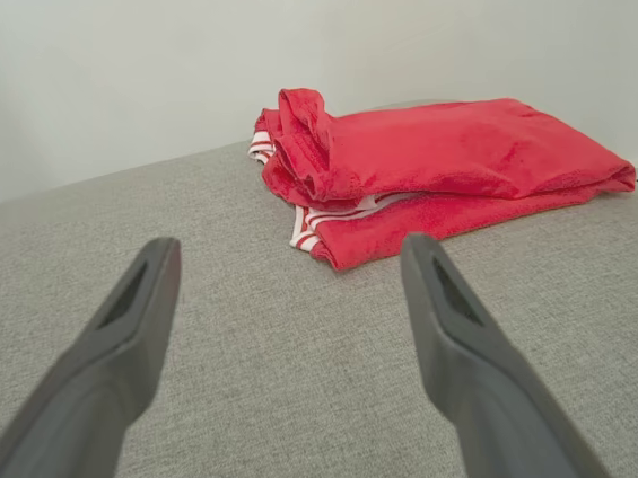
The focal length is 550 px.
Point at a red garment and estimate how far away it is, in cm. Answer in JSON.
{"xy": [437, 170], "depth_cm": 30.0}
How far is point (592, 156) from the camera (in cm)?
32.9
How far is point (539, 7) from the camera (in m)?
0.686
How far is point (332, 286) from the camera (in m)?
0.279
